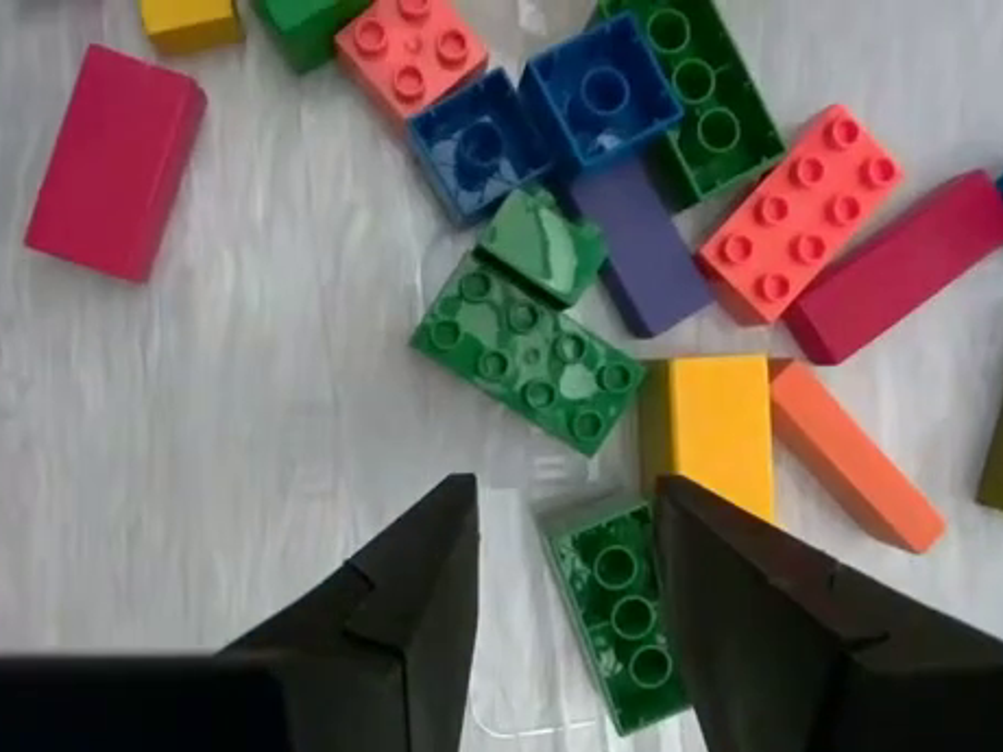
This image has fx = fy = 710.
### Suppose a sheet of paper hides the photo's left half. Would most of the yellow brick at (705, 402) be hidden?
no

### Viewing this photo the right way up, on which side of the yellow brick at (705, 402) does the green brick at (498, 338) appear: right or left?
left

